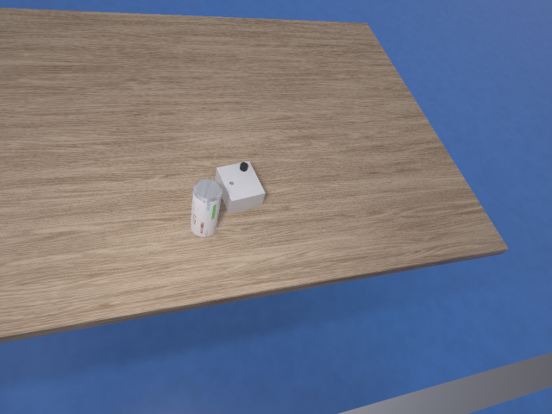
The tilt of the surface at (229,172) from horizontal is 0°.
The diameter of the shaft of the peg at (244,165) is 0.7 inches.
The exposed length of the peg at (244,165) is 0.4 inches.
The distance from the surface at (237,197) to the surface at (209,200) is 5.0 inches.
